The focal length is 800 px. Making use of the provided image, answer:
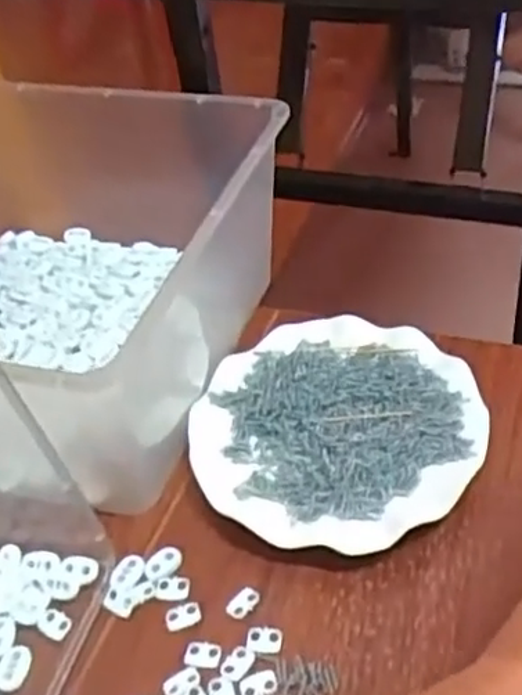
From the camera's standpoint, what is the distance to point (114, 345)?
0.620 metres

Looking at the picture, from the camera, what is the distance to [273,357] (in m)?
0.566

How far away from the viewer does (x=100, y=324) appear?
63.5cm

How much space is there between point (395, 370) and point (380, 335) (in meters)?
0.039

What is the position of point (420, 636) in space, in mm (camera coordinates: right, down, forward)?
(85, 154, 429)

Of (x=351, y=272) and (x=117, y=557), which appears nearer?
(x=117, y=557)

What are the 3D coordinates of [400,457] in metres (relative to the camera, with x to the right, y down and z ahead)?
(0.087, 0.068, 0.494)

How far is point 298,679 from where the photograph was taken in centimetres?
41.8

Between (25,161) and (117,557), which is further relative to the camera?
(25,161)

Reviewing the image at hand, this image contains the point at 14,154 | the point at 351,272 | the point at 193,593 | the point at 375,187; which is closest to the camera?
the point at 193,593

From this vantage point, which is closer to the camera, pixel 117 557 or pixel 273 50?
pixel 117 557

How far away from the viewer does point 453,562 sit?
460 mm

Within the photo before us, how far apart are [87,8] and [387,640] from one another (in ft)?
1.723

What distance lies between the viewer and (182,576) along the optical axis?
1.541 ft

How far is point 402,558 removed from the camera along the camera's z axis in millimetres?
460

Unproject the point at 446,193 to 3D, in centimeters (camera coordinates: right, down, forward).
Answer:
(18.6, -15.4, 78.6)

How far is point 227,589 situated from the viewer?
46.3cm

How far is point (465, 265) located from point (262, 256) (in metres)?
0.542

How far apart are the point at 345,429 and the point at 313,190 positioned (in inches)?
15.01

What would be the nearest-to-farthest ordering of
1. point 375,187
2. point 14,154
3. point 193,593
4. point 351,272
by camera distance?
point 193,593, point 14,154, point 375,187, point 351,272

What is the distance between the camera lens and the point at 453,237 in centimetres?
106.0

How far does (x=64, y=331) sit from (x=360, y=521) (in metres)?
0.290

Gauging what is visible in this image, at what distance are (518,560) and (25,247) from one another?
486mm
